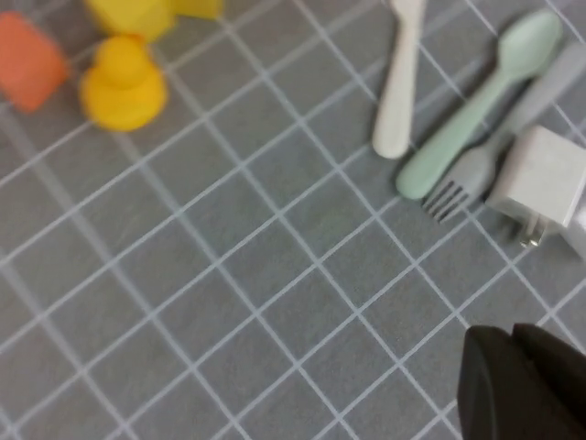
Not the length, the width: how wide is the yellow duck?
5.2 centimetres
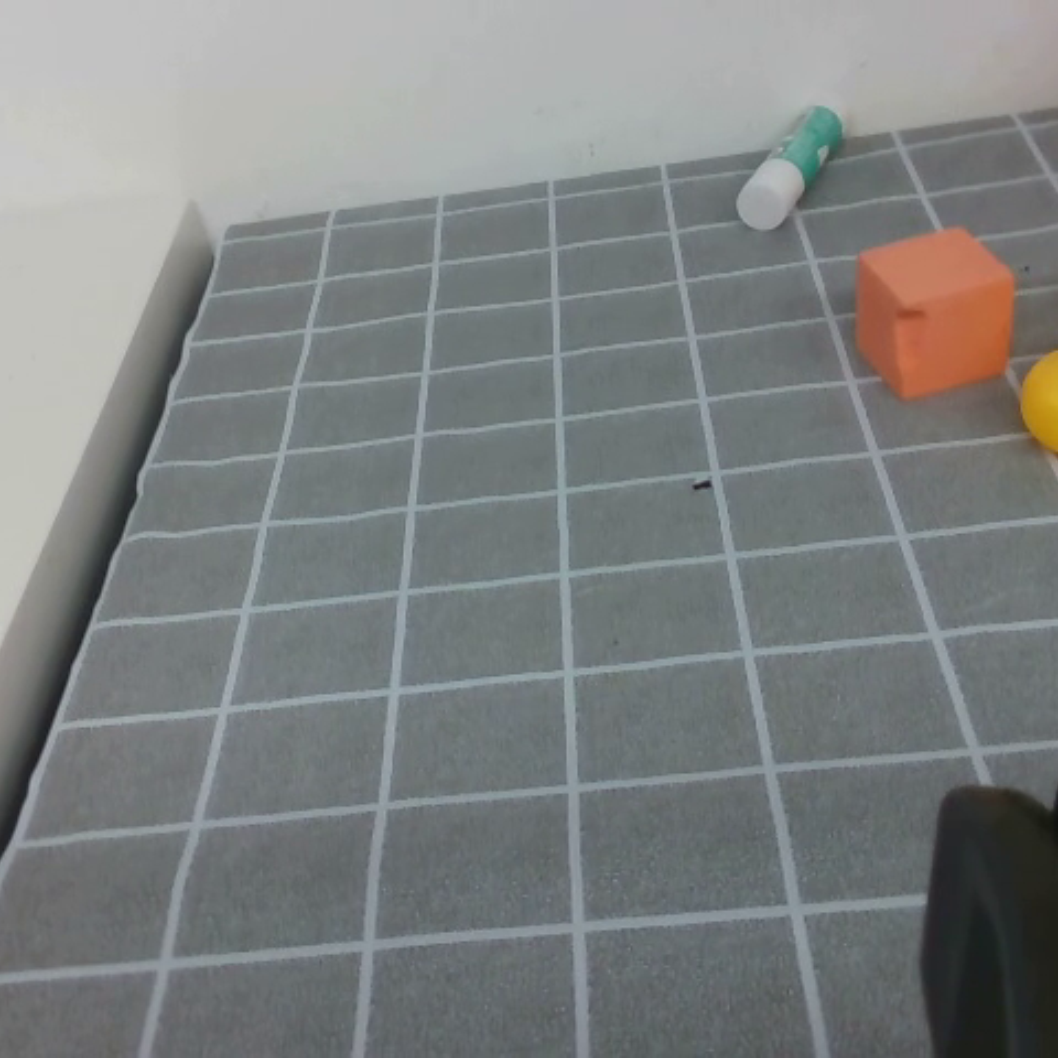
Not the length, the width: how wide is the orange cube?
5.6 centimetres
